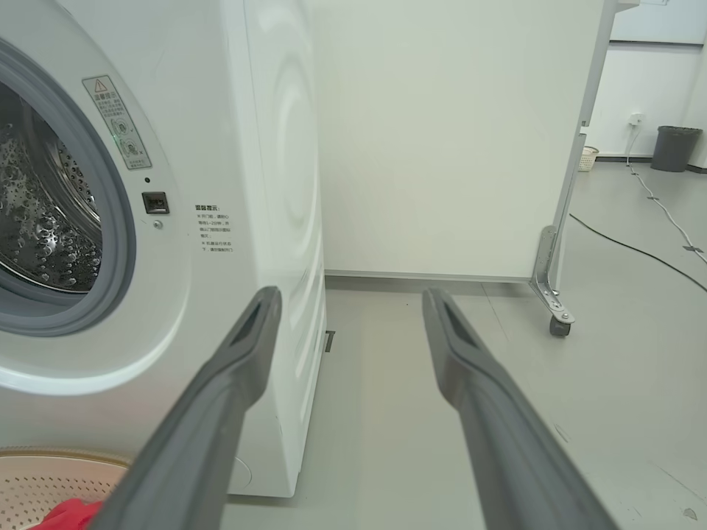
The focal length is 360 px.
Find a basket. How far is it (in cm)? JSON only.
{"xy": [1, 490], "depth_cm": 45.8}
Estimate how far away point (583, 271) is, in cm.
119.9
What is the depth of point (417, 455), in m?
0.60
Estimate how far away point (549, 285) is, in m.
0.99
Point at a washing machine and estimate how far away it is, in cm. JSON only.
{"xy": [74, 100], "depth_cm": 29.4}
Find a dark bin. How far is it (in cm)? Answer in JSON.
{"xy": [676, 142], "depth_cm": 233.5}
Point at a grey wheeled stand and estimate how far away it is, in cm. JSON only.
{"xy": [548, 249], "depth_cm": 94.7}
